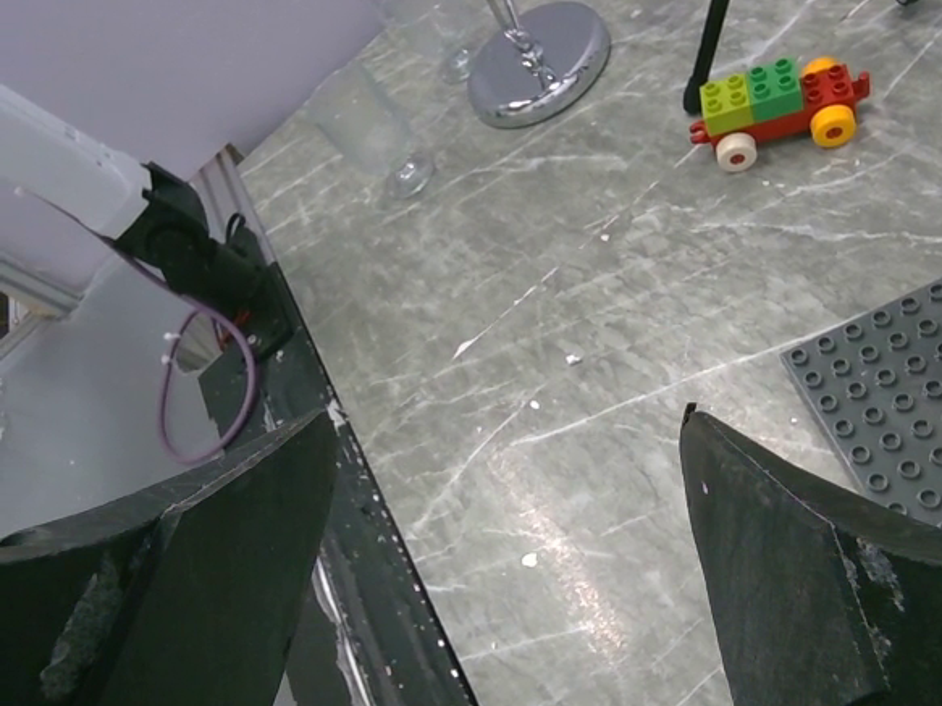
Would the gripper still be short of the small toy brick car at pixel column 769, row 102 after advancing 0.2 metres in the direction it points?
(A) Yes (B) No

(A) Yes

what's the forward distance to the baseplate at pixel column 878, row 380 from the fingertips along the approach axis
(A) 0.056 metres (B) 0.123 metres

(B) 0.123 metres

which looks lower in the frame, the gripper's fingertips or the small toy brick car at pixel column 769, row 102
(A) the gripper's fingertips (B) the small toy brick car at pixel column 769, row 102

(A) the gripper's fingertips

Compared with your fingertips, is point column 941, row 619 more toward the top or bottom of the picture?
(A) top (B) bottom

(B) bottom

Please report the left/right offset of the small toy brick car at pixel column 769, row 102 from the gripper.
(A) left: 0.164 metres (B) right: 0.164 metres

(B) right: 0.164 metres

